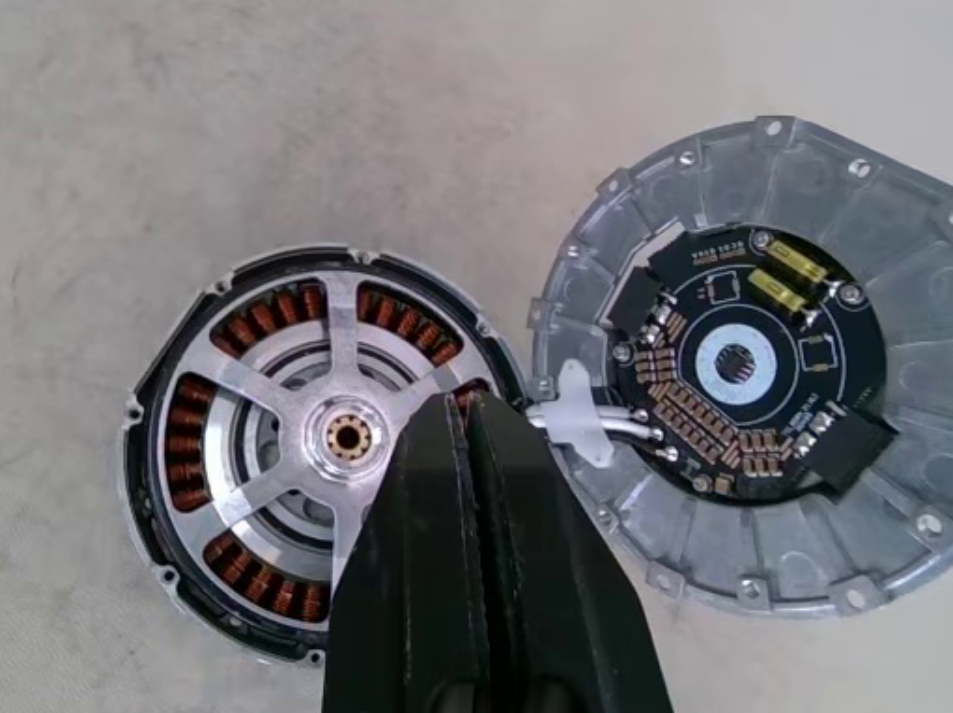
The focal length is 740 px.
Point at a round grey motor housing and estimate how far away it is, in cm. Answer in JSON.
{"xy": [156, 499], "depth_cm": 15.0}
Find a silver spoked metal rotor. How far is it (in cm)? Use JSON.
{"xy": [322, 432], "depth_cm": 15.1}
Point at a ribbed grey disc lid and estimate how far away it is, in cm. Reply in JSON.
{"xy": [763, 424], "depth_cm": 13.1}
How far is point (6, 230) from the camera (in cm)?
19.5
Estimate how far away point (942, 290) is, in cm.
11.6
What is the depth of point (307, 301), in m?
0.167
